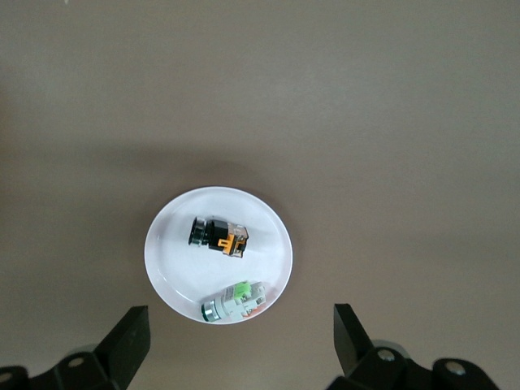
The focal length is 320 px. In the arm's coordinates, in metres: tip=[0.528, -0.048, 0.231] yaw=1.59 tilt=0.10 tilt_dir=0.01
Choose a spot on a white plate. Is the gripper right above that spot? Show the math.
White plate: pixel (187, 272)
Going straight down, the gripper lands at: (251, 205)
Offset right in the image ≈ -0.086 m
Offset up in the image ≈ -0.090 m
Image right, in the arm's axes = (cos(yaw), sin(yaw)) = (cos(1.59), sin(1.59)) = (-0.019, 1.000)
Image up, in the arm's axes = (-sin(yaw), cos(yaw)) = (-1.000, -0.019)
Move = offset right * image right + offset up * image up = -0.086 * (-0.019, 1.000) + (-0.090) * (-1.000, -0.019) = (0.092, -0.084) m
New position = tip + move = (0.528, -0.048) + (0.092, -0.084) = (0.620, -0.132) m
Length of the move = sqrt(0.092^2 + (-0.084)^2) = 0.125 m
Lined up (within 0.02 m)? 0.125 >= 0.02, so no
